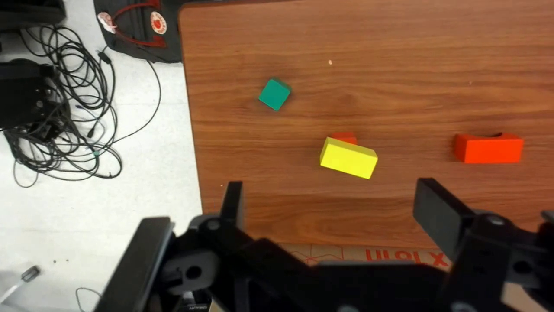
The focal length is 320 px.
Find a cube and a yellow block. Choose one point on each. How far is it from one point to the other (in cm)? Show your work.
Cube: pixel (275, 92), depth: about 39.4 cm
Yellow block: pixel (347, 157), depth: about 37.4 cm
Offset across the image: about 11.7 cm
Depth offset = 39.4 - 37.4 = 2.0 cm
Total distance = sqrt(offset across the image^2 + depth offset^2) = sqrt(11.7^2 + 2.0^2) = 11.9 cm
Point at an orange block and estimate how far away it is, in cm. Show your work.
Location: (478, 150)
Opposite edges: (488, 137), (488, 163)
Size in pixels = 163 - 137 = 26 px
True size: about 3.2 cm
Depth = focal length * true size / size in pixels = 320 * 3.2 / 26 = 39.4 cm
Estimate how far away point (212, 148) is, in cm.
46.6
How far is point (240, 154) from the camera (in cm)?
46.2
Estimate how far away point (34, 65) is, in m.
1.241
